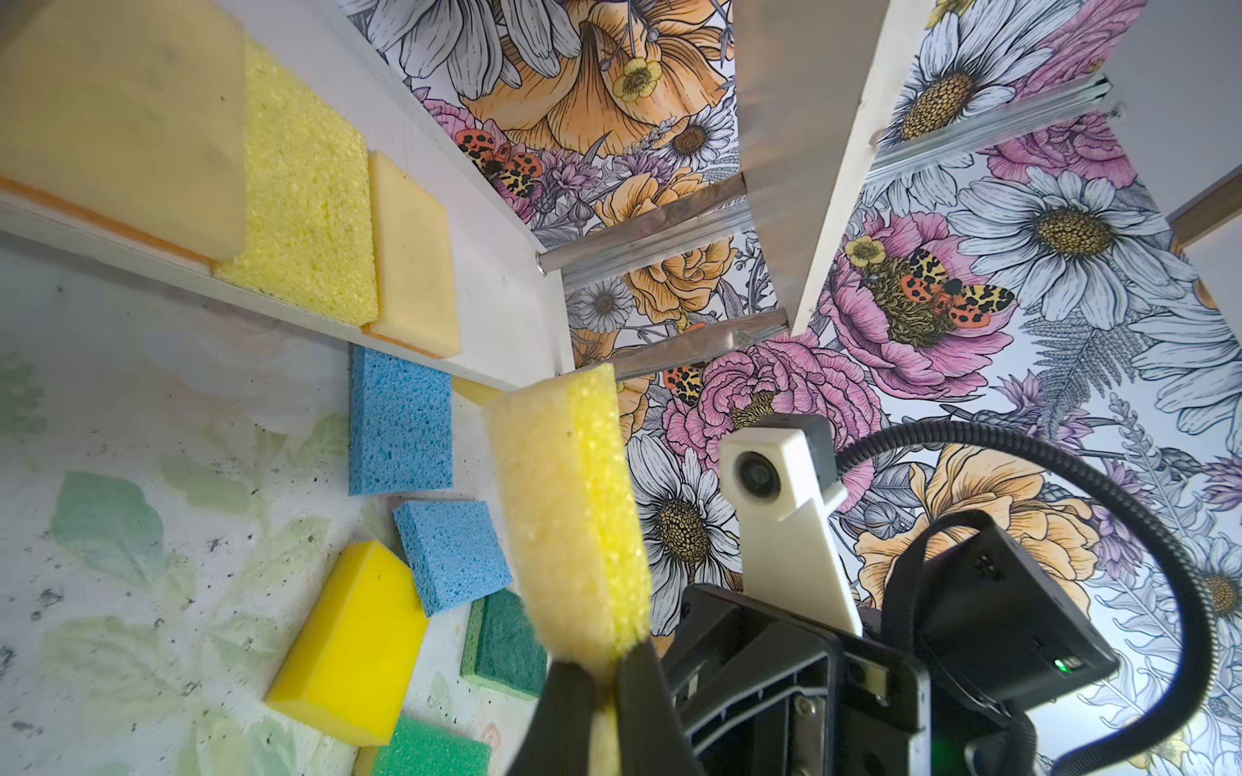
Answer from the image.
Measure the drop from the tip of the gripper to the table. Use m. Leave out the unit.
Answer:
0.225
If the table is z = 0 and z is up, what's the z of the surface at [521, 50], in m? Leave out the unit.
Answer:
0.123
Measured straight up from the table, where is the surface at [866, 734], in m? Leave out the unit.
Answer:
0.278
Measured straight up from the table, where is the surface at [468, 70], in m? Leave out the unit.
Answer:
0.056
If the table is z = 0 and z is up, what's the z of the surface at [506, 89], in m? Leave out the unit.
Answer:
0.083
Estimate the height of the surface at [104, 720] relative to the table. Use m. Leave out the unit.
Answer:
0.000
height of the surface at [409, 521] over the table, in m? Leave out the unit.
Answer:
0.024
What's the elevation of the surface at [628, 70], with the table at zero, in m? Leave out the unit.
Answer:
0.233
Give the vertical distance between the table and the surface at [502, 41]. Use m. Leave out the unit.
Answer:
0.109
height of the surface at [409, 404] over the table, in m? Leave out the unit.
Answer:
0.027
